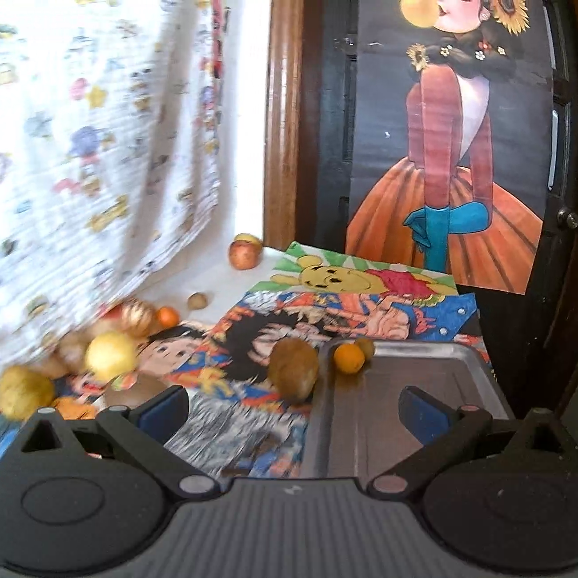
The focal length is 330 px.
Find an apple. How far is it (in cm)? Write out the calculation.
Pixel: (243, 254)
Endpoints: (228, 250), (262, 254)
Size in the image = √((262 - 228)² + (254 - 250)²) = 34 px
Physical size ≈ 7.1 cm
Distance = focal length × physical size / size in the image = 330 × 7.1 / 34 = 68.9 cm
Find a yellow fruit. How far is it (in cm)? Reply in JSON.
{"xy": [111, 356], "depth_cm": 29.6}
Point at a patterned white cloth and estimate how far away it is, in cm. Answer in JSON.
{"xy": [69, 155], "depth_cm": 25.2}
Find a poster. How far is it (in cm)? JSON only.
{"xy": [446, 155], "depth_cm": 74.6}
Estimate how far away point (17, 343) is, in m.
0.235
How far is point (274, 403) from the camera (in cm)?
30.8
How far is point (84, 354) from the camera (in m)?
0.305
